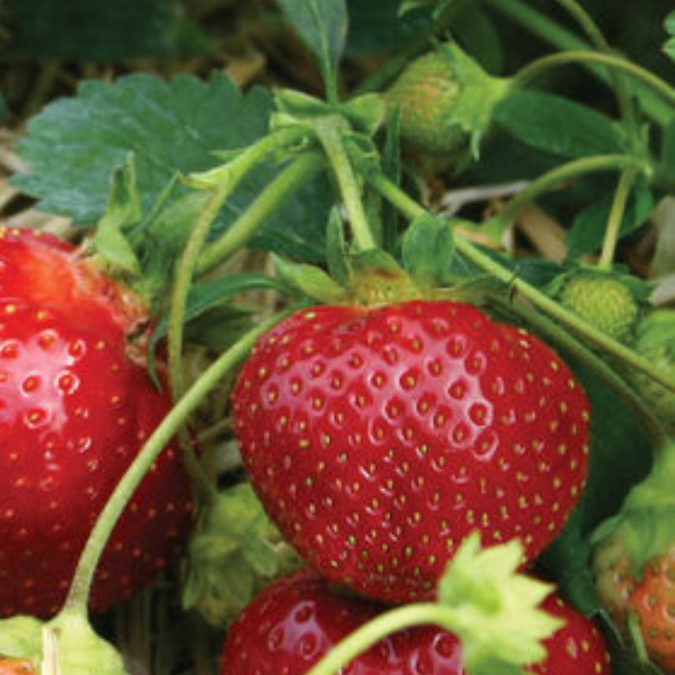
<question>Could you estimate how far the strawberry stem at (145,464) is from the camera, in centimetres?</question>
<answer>26.5 centimetres</answer>
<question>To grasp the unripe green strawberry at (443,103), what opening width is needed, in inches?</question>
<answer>0.5 inches</answer>
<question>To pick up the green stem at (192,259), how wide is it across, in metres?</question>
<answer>0.002 metres</answer>
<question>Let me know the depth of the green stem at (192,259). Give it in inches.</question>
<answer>10.7 inches</answer>
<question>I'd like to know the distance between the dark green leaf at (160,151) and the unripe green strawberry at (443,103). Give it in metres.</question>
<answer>0.037 metres</answer>
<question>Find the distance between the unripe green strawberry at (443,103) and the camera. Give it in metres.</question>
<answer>0.298 metres</answer>
